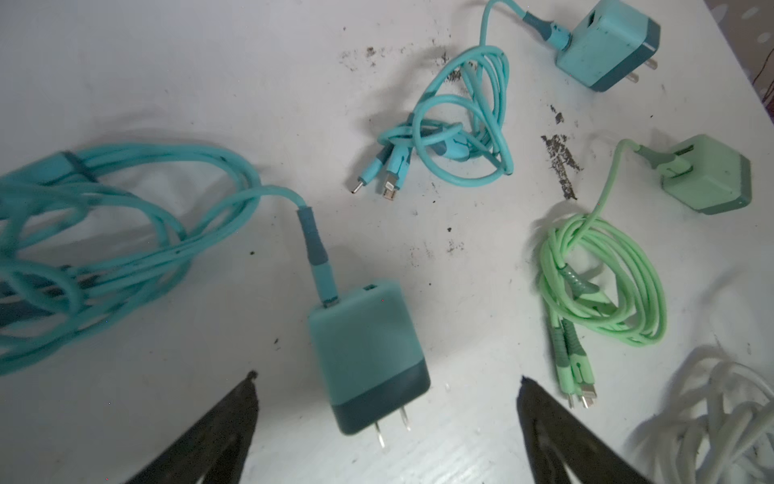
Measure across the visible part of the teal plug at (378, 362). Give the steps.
True span ≈ 4.0 cm
Opposite edges: (324, 382), (421, 348)
Apparent span = √((421 - 324)² + (382 - 348)²) = 103 px
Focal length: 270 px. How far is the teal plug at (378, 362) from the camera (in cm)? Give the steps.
Distance = focal length · true span / apparent span = 270 · 4.0 / 103 = 10.5 cm
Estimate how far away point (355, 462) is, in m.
0.12
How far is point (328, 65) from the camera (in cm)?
16.1
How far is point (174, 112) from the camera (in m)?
0.14
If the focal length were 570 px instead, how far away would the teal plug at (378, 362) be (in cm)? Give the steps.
Distance = focal length · true span / apparent span = 570 · 4.0 / 103 = 22.1 cm
